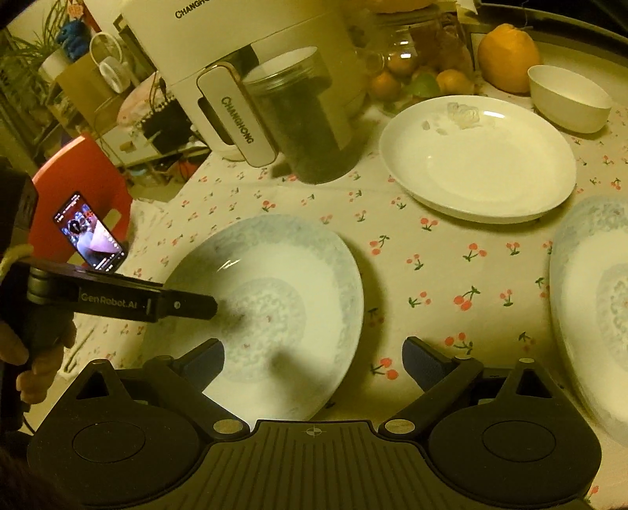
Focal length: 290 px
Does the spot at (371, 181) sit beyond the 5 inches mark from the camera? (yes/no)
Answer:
Yes.
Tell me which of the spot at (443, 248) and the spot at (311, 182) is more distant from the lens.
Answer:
spot at (311, 182)
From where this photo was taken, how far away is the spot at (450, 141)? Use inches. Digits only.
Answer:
9.4
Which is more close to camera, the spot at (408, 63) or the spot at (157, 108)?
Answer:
spot at (408, 63)
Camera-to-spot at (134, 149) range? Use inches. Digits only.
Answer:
37.2
